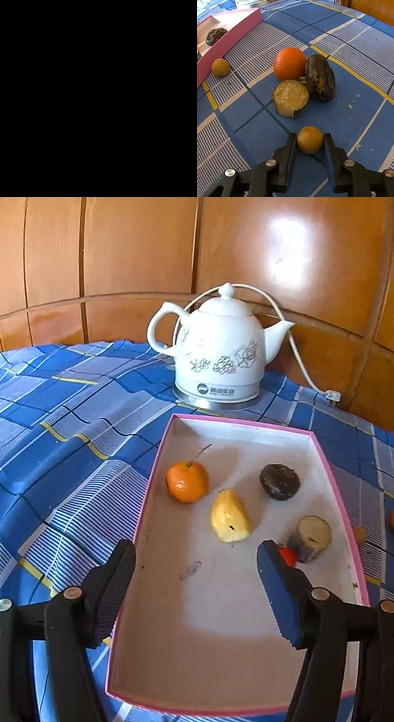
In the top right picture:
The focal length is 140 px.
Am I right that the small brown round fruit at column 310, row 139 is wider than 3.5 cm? No.
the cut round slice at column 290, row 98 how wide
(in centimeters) 3.2
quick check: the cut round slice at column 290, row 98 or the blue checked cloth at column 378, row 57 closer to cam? cut round slice
